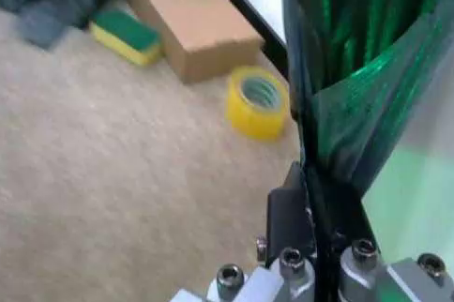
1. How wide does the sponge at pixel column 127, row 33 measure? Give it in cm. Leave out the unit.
7.1
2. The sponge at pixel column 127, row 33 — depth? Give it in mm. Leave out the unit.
566
